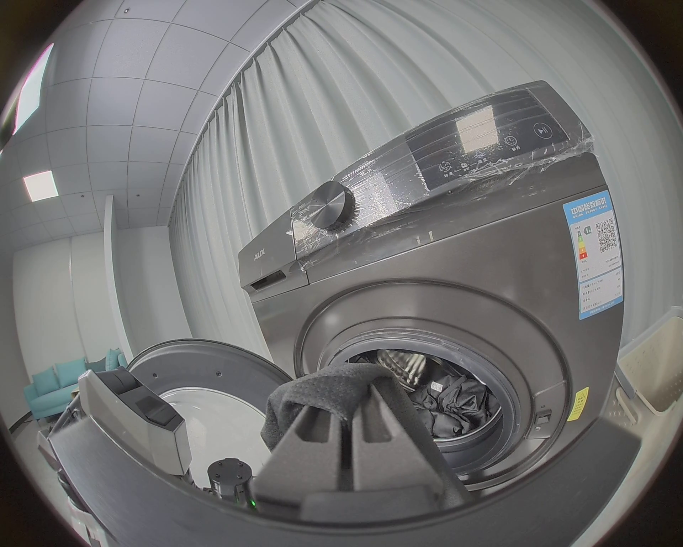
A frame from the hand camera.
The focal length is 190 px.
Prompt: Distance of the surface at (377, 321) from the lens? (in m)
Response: About 0.235 meters.

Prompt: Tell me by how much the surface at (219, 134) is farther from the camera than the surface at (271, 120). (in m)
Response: About 0.431 meters.

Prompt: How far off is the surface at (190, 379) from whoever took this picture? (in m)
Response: About 0.239 meters.

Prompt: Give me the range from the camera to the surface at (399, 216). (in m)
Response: About 0.176 meters.

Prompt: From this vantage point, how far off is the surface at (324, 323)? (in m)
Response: About 0.286 meters.

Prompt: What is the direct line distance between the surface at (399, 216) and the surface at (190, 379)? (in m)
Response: About 0.413 meters.

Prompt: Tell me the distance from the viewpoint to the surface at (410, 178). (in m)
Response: About 0.164 meters.

